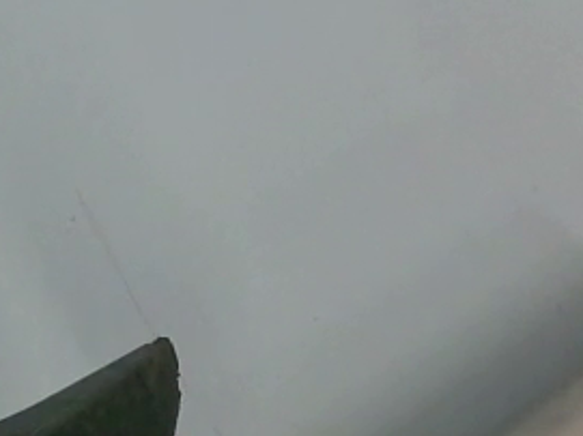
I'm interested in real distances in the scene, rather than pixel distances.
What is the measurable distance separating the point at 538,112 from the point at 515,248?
70 mm

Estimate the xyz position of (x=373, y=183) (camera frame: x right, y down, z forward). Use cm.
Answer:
(3.5, -1.4, 35.8)

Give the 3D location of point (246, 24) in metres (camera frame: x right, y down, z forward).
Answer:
(-0.017, -0.080, 0.360)

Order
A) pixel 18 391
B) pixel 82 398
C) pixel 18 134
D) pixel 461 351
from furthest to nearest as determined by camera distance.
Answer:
1. pixel 461 351
2. pixel 18 134
3. pixel 18 391
4. pixel 82 398

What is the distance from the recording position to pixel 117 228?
0.323 m

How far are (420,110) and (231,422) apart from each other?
158 millimetres

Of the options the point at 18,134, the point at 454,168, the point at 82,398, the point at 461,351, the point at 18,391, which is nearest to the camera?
the point at 82,398

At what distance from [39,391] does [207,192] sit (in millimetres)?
95

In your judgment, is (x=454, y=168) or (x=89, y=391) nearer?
(x=89, y=391)

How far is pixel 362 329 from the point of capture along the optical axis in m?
0.339

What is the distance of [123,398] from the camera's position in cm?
12.8

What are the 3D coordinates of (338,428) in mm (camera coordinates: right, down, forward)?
(19, 82, 325)

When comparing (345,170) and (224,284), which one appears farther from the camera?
(345,170)

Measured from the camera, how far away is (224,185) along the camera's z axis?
33.9 centimetres

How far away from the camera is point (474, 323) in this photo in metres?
0.353

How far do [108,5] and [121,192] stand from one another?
0.248 feet

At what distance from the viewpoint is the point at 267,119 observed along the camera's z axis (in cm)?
35.2

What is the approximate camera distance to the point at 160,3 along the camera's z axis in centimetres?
35.1

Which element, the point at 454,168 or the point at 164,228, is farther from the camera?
the point at 454,168

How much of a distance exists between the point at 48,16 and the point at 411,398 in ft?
0.668

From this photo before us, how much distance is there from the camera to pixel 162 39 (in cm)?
34.8

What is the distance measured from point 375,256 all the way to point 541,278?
8.1 cm

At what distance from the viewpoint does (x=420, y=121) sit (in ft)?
1.222
